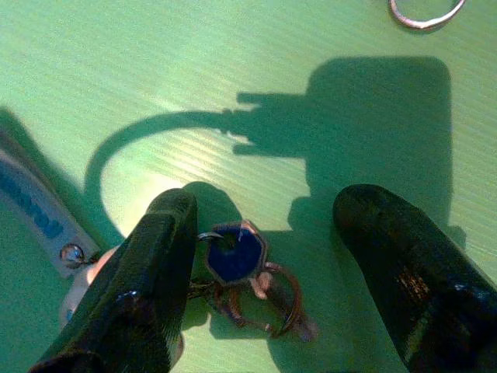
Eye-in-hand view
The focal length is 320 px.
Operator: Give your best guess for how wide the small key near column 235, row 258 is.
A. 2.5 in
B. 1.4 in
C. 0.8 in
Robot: C. 0.8 in
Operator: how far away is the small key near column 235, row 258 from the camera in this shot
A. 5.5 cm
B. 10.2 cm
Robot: B. 10.2 cm
